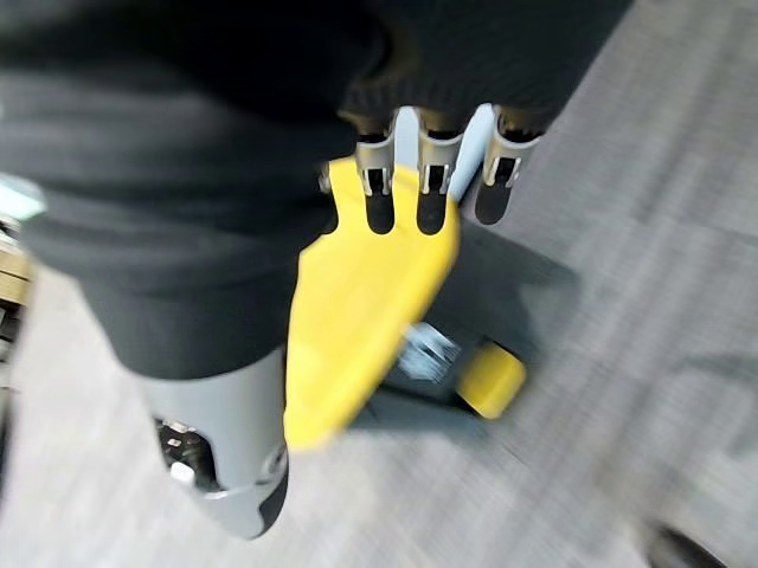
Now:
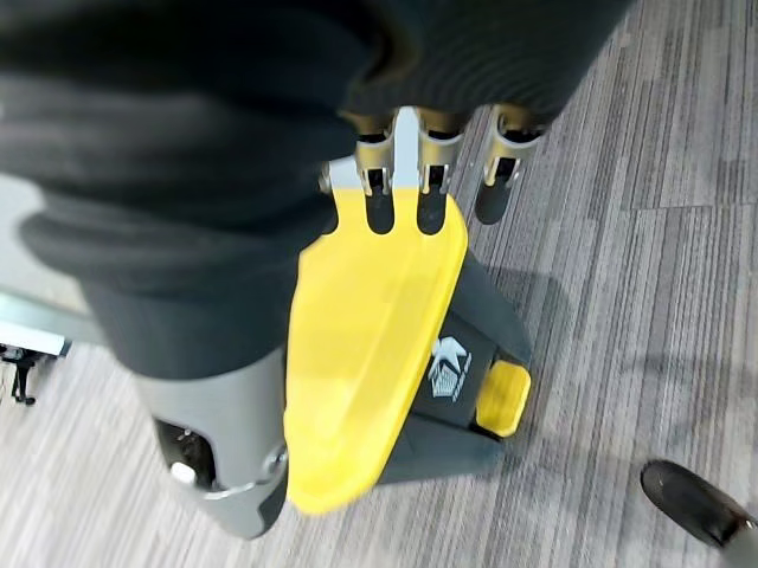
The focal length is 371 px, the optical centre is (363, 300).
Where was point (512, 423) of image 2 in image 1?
[496, 409]
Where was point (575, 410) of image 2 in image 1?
[557, 409]
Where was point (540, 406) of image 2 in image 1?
[526, 398]
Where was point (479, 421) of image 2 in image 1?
[463, 400]
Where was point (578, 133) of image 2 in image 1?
[654, 111]
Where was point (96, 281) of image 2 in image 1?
on the gripper
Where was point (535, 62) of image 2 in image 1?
on the gripper
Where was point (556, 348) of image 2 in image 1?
[557, 347]
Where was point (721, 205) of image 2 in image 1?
out of view
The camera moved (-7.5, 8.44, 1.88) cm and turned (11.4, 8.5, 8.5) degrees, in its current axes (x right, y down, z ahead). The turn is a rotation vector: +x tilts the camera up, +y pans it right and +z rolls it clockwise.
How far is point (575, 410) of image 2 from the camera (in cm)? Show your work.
In image 1: (557, 409)
Lens distortion: small
Corrected for the turn = (557, 409) rotated by (-11.4, -8.5, -8.5) degrees = (522, 457)
Disparity in x = 522 - 575 = -53 px
Pixels from centre = 522 - 363 = 159 px
Depth = (focal length * move right - pixels from centre * move ahead) / disparity = (371 * (-7.5) - 159 * 1.88) / (-53) = (-2782.5 - 298.92) / (-53) = -3081.42 / (-53) = 58.1 cm
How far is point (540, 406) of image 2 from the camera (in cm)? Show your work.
In image 1: (526, 398)
Lens distortion: small
Corrected for the turn = (526, 398) rotated by (-11.4, -8.5, -8.5) degrees = (490, 452)
Disparity in x = 490 - 540 = -50 px
Pixels from centre = 490 - 363 = 127 px
Depth = (focal length * move right - pixels from centre * move ahead) / disparity = (371 * (-7.5) - 127 * 1.88) / (-50) = (-2782.5 - 238.76) / (-50) = -3021.26 / (-50) = 60.4 cm
